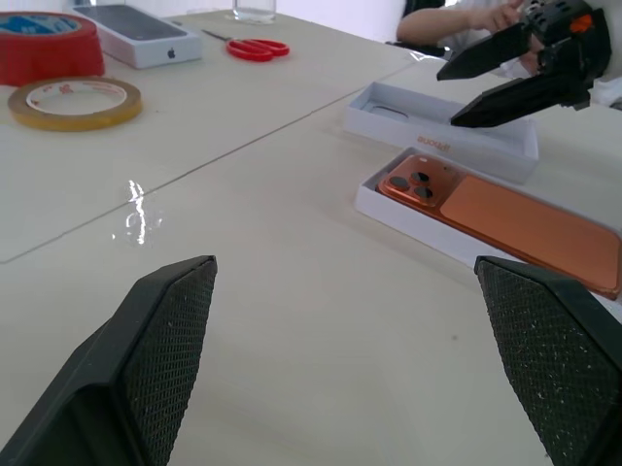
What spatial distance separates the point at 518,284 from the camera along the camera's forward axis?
8.2 centimetres

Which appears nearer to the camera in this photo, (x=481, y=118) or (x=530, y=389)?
(x=530, y=389)

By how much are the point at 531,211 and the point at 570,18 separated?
131 millimetres

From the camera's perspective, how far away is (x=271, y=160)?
0.32m

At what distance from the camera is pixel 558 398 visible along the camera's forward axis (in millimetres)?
69

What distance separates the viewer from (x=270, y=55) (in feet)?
1.75

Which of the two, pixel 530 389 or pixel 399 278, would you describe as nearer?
pixel 530 389

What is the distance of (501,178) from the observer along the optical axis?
1.137ft

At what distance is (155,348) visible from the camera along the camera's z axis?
66 millimetres

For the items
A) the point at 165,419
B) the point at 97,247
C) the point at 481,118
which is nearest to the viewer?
the point at 165,419

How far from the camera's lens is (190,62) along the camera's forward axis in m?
0.49

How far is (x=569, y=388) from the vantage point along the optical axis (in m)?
0.07

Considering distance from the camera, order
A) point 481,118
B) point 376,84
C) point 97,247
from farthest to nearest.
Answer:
point 376,84 > point 481,118 > point 97,247

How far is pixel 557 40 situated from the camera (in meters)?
0.26

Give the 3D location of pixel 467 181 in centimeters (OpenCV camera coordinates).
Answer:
(12.2, -4.0, 29.1)

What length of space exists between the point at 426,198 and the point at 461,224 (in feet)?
0.10

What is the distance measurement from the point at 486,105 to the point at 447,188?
75mm

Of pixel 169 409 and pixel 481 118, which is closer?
pixel 169 409

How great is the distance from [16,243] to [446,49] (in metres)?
1.06

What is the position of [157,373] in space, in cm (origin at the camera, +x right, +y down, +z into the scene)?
(-2.7, 2.5, 6.6)

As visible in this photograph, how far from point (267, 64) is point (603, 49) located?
0.39 meters

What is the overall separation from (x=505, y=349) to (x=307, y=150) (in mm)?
279

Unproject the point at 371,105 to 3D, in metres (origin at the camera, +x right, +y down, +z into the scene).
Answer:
(0.071, -0.146, 0.436)
